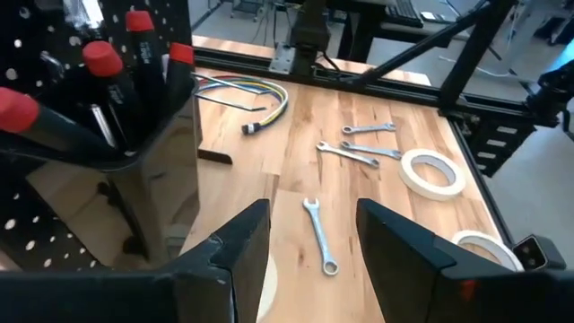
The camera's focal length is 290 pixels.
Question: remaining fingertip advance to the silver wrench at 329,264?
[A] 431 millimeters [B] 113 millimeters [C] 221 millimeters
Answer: C

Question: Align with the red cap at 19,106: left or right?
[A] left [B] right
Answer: A

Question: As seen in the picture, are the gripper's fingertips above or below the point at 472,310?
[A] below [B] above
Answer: B

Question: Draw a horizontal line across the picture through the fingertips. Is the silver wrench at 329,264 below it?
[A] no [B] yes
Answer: B

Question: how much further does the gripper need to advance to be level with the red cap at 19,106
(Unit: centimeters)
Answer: 0.9 centimeters

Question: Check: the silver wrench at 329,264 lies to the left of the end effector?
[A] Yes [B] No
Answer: B

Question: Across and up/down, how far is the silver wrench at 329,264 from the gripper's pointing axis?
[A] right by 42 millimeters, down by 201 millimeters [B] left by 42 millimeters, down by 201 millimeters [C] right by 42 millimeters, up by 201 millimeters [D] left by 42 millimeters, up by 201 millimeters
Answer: A

